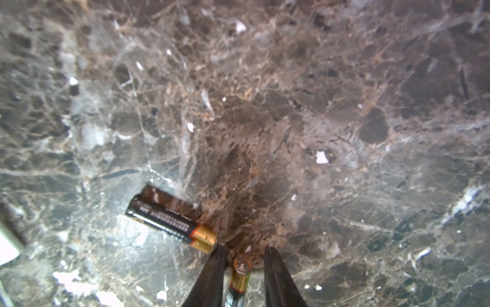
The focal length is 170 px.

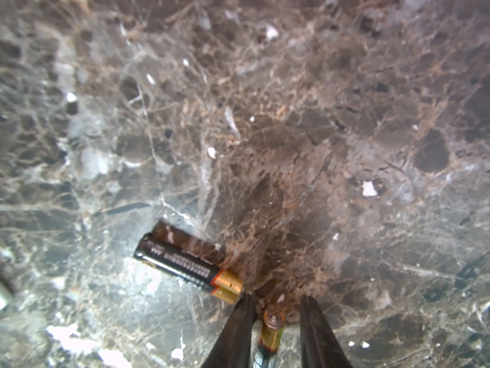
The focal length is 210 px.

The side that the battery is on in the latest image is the left.
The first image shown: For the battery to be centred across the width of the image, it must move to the right.
